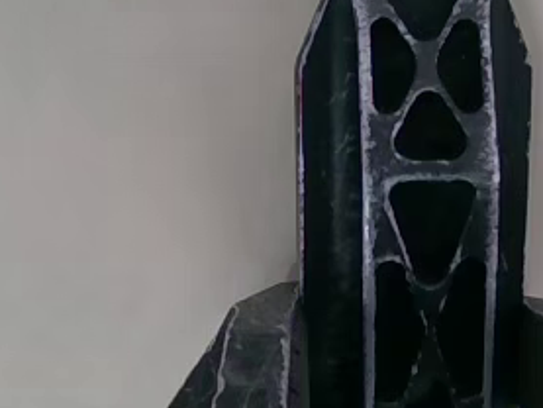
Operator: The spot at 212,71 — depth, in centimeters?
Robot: 10.2 centimeters
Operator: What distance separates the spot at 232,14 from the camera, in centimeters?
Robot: 10.0 centimeters
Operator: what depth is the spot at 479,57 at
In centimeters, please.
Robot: 8.3 centimeters
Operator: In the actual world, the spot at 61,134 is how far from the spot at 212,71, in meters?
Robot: 0.023 meters
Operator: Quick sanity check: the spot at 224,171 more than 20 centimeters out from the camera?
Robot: Nope
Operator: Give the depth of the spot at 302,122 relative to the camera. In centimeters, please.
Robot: 8.8 centimeters
